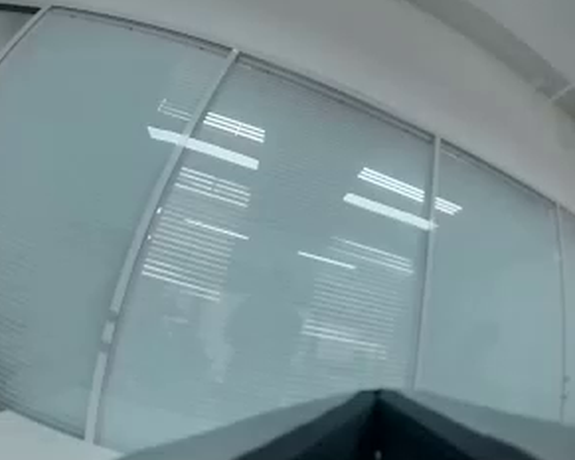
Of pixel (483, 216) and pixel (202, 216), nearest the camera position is pixel (202, 216).
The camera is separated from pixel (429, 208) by 153cm.
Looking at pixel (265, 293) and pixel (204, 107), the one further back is pixel (204, 107).
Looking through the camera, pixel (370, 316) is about 126cm away.
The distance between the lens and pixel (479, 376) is 128cm.
